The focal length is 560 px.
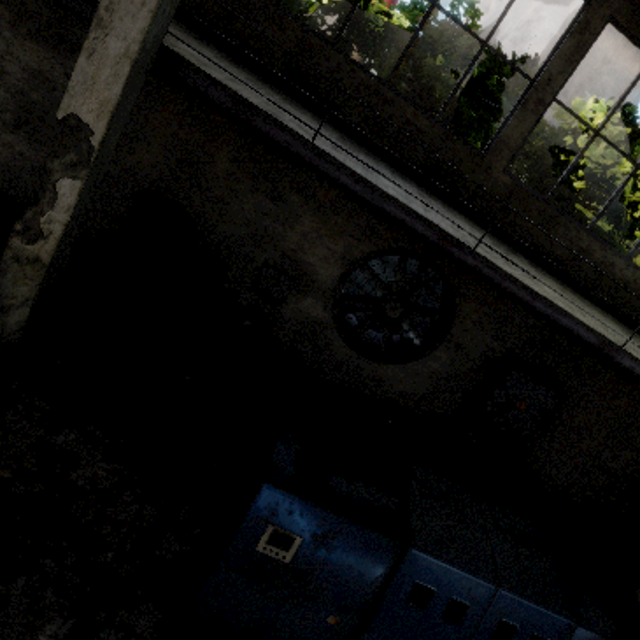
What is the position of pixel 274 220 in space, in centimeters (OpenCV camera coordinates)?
(-63, -161, 955)

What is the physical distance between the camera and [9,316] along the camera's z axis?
287 inches

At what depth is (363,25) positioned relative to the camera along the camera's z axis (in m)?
16.7

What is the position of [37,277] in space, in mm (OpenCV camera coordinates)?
(-3085, -448, 7062)

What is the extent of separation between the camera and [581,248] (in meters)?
9.09

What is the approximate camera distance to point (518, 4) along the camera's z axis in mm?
69691

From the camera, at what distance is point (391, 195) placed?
264 inches

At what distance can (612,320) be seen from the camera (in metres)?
9.11

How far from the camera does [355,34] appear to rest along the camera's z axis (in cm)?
1719

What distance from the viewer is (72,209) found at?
6696 millimetres

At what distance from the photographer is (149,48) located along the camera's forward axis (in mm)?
6160

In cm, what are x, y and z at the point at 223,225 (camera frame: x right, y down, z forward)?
(-145, -152, 969)
